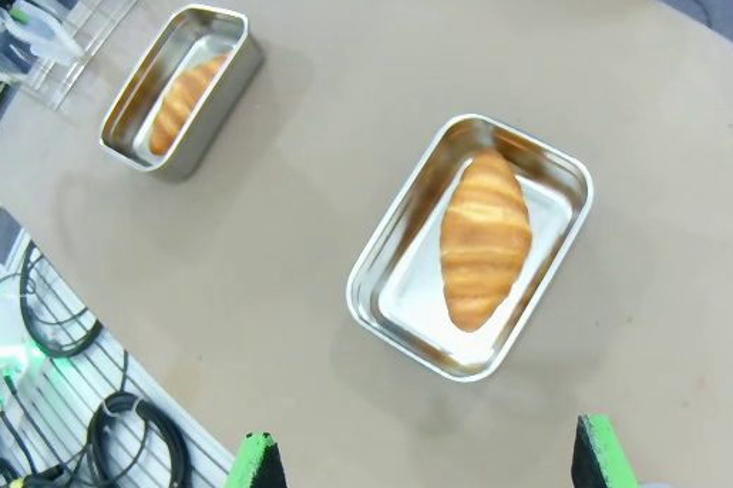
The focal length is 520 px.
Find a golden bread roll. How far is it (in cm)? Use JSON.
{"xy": [486, 234], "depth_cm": 37.1}
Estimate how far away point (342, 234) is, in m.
0.45
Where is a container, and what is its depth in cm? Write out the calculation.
Pixel: (394, 290)
Edges: (394, 199), (544, 288)
Span in the image = √((544 - 394)² + (288 - 199)²) = 174 px
Physical span ≈ 13.7 cm
Distance = focal length · physical span / span in the image = 520 · 13.7 / 174 = 40.9 cm
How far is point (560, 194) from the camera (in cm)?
41.1
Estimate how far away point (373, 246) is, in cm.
38.6
